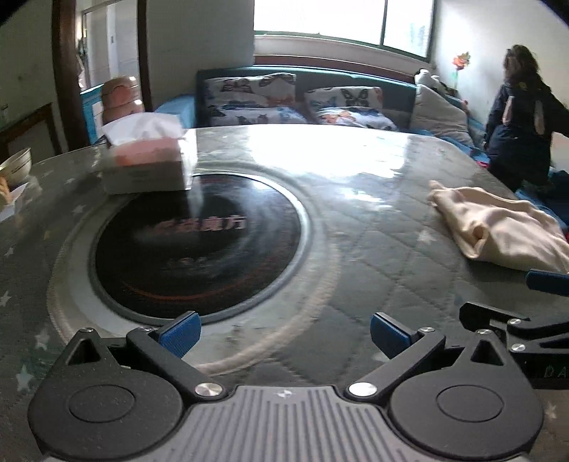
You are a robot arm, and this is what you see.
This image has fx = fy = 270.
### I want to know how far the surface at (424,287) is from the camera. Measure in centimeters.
21.4cm

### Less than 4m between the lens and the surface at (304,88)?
yes

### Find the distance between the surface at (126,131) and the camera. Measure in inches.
10.8in

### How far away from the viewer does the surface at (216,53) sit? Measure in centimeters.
143.2cm

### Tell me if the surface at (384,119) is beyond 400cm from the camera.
no

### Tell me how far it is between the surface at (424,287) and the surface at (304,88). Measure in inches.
71.5in

